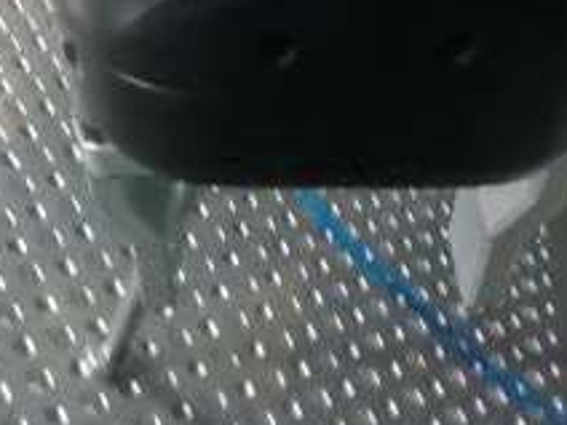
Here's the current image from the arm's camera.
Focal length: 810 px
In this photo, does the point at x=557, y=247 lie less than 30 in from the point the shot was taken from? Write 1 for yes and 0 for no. 1
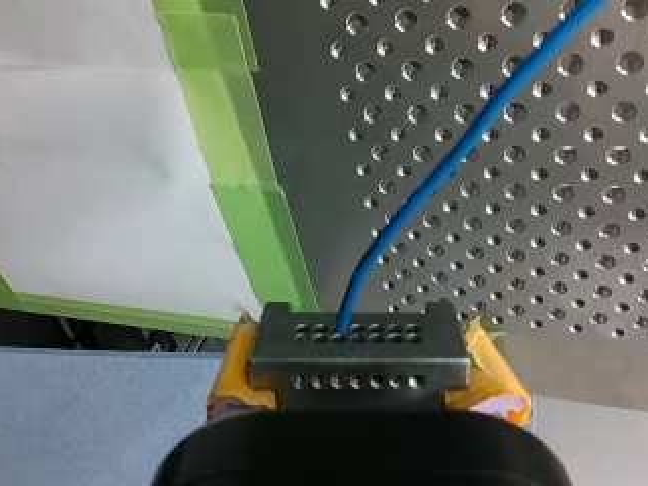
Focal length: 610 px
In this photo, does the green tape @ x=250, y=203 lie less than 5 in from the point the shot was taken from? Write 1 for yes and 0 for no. 0
